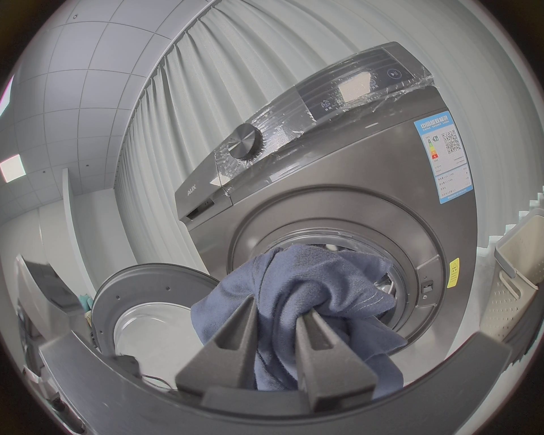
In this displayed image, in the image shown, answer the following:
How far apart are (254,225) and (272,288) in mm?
215

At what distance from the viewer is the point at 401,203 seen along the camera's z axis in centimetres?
15.5

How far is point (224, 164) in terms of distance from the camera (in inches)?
10.11

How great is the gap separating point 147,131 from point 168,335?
2.124 m

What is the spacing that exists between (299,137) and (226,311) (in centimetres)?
21.0

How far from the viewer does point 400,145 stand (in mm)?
135

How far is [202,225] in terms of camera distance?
0.343 meters

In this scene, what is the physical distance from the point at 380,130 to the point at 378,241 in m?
0.152

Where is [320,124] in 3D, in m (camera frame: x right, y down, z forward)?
(0.061, -0.119, 0.165)

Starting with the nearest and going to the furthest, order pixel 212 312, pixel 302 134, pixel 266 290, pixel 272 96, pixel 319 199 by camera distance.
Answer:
pixel 266 290
pixel 212 312
pixel 302 134
pixel 319 199
pixel 272 96

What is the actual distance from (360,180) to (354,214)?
0.158 feet

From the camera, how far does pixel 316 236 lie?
22.4cm

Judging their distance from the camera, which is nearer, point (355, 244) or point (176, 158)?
point (355, 244)

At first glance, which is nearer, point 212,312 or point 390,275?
point 212,312

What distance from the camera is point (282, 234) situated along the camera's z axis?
0.258 meters

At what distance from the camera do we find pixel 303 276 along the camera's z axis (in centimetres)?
6.2

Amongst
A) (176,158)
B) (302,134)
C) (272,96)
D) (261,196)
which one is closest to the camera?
(302,134)

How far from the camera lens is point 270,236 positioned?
0.270 metres

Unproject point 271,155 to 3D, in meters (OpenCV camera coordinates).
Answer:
(-0.003, -0.091, 0.209)

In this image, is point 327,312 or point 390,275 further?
point 390,275

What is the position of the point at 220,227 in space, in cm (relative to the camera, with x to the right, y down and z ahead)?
(-11.6, 2.3, 31.3)

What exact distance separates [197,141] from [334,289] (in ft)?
4.060

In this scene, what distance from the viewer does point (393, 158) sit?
0.144 m
